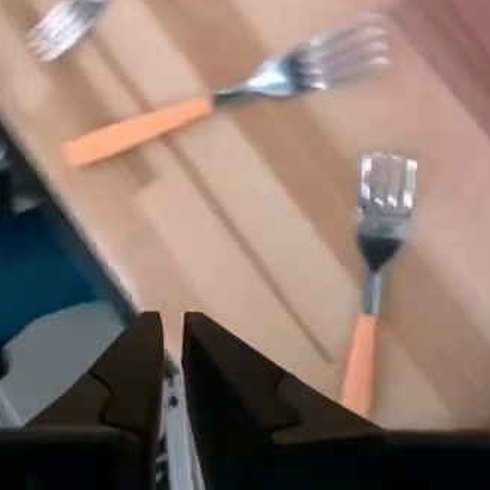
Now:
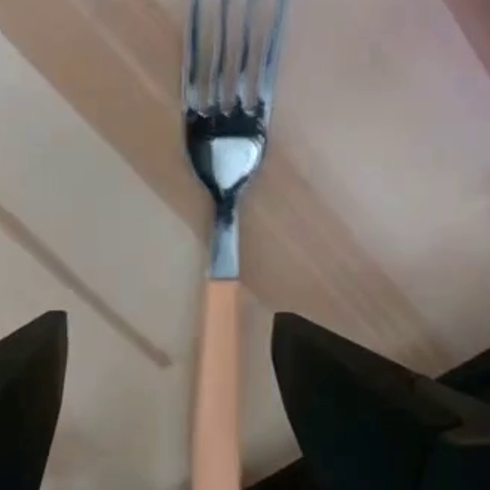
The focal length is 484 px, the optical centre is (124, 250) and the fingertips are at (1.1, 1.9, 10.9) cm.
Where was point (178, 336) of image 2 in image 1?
[338, 345]
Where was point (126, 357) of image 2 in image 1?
[308, 352]
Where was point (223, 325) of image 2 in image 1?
[367, 345]
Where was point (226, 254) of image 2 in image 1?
[372, 301]
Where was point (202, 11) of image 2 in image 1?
[373, 170]
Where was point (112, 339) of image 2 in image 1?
[301, 340]
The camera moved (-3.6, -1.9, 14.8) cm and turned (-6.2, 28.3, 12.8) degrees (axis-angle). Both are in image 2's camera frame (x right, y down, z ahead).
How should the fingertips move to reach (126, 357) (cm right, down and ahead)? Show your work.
Match in image 1: (308, 352)
Lens distortion: small
Corrected for the turn = (308, 352) rotated by (6.2, -28.3, -12.8) degrees = (72, 279)
Shift in y = 279 − 357 = -78 px
Pixels from centre = 279 − 250 = 29 px
Depth = (focal length × move down − pixels from centre × move ahead) / shift = (484 × (-1.9) − 29 × 14.8) / (-78) = (-919.6 − 429.2) / (-78) = -1348.8 / (-78) = 17.3 cm
Right of the camera = (x − centre x) × depth / focal length = (126 − 124) × 17.3 / 484 = 0.1 cm
Down from the camera = (y − centre y) × depth / focal length = (357 − 250) × 17.3 / 484 = 3.8 cm
From the fingertips = (right, down, depth) − fingertips = (0.1, 3.8, 17.3) − (1.1, 1.9, 10.9) = (-1.0, 1.9, 6.4) cm
Between the fingers? no
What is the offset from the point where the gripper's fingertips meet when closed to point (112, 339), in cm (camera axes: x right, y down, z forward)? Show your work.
Match in image 1: (301, 340)
Lens distortion: small
Corrected for the turn = (301, 340) rotated by (6.2, -28.3, -12.8) degrees = (64, 270)
Shift in y = 270 − 339 = -69 px
Pixels from centre = 270 − 250 = 20 px
Depth = (focal length × move down − pixels from centre × move ahead) / shift = (484 × (-1.9) − 20 × 14.8) / (-69) = (-919.6 − 296) / (-69) = -1215.6 / (-69) = 17.6 cm
Right of the camera = (x − centre x) × depth / focal length = (112 − 124) × 17.6 / 484 = -0.4 cm
Down from the camera = (y − centre y) × depth / focal length = (339 − 250) × 17.6 / 484 = 3.2 cm
From the fingertips = (right, down, depth) − fingertips = (-0.4, 3.2, 17.6) − (1.1, 1.9, 10.9) = (-1.5, 1.3, 6.7) cm
Between the fingers? no
